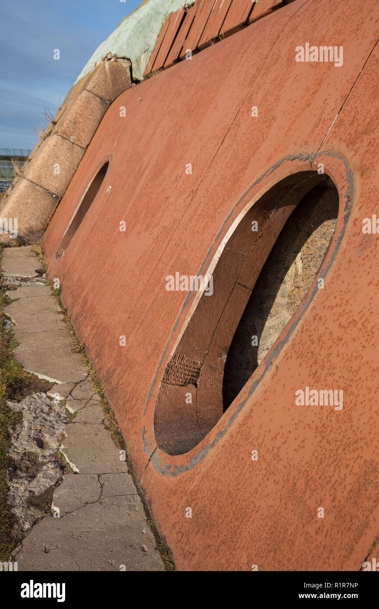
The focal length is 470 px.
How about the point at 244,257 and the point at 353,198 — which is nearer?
the point at 353,198

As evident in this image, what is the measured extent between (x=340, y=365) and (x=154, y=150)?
296cm

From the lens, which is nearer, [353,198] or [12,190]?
[353,198]

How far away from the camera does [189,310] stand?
231cm

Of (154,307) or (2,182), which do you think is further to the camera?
(2,182)

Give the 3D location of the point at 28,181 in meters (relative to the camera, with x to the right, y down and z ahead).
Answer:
(-2.30, -1.75, 6.78)

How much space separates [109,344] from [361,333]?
205 cm

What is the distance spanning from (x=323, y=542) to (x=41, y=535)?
49.2 inches

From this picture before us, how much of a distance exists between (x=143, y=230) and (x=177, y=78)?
1.73 m

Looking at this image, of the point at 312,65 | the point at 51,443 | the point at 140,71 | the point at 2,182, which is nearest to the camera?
the point at 312,65

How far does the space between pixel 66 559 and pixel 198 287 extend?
1277 mm

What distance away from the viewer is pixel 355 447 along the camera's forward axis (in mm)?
1216

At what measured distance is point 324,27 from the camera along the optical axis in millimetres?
2197

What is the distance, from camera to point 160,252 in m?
2.88

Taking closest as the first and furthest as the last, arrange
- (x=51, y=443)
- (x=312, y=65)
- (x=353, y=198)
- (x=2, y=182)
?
(x=353, y=198) → (x=312, y=65) → (x=51, y=443) → (x=2, y=182)

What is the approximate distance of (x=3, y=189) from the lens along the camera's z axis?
43.7 ft

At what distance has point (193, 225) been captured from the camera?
2.65m

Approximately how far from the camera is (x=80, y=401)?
2945 millimetres

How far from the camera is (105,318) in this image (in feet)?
10.9

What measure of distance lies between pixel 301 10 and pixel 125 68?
4474 millimetres

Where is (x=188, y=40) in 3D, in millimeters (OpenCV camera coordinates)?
(-13, -2588, 4652)

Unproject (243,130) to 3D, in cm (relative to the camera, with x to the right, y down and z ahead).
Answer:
(29, -94, 258)

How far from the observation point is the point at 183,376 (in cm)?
234
